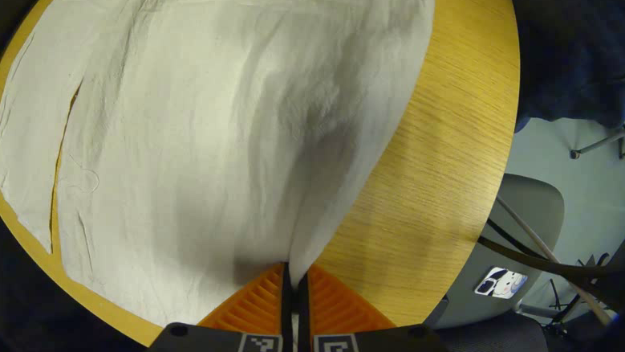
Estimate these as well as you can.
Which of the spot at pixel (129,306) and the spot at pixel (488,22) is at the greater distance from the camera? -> spot at pixel (129,306)
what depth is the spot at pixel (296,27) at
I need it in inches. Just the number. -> 4.3
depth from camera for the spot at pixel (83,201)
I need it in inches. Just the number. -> 5.2
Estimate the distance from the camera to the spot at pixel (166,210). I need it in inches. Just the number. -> 5.2
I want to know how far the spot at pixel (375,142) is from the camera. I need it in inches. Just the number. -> 4.9
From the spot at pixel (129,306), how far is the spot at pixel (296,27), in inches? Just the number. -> 10.3
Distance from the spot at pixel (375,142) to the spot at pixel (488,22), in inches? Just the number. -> 4.8
